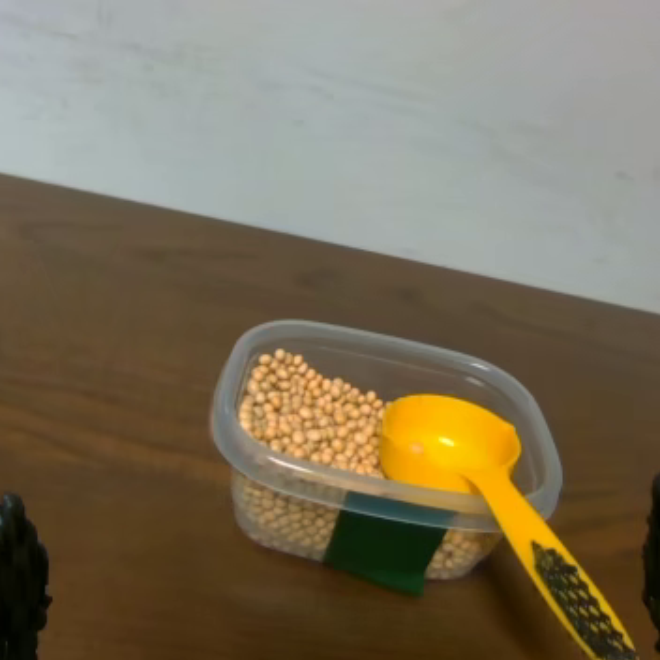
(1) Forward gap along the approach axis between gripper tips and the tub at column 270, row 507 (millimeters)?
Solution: 139 millimeters
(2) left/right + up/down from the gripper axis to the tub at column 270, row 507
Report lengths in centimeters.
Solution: Left by 2.6 centimeters / down by 10.8 centimeters
